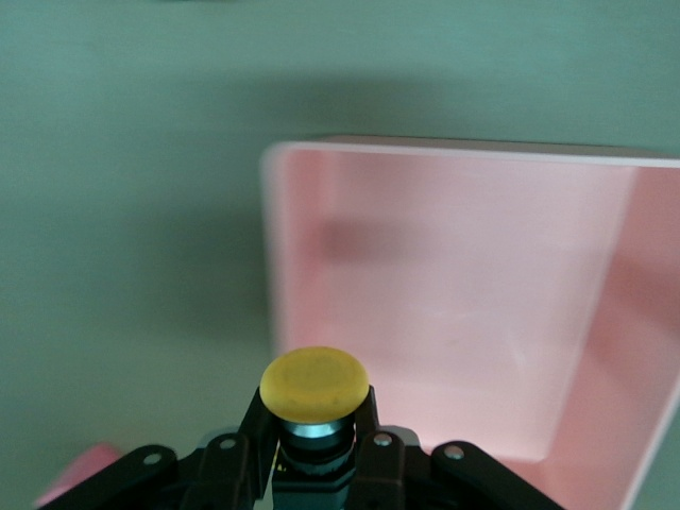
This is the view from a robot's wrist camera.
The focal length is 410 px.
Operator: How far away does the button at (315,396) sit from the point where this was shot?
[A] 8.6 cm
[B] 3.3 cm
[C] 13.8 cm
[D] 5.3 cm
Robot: C
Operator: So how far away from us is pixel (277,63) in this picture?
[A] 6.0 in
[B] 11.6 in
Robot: B
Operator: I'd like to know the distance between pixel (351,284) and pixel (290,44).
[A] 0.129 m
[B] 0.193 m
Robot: B
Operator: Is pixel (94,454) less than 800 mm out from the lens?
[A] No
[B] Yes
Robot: B
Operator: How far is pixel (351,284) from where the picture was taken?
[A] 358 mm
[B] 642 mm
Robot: A
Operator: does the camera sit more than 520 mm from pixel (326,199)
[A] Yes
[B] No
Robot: B
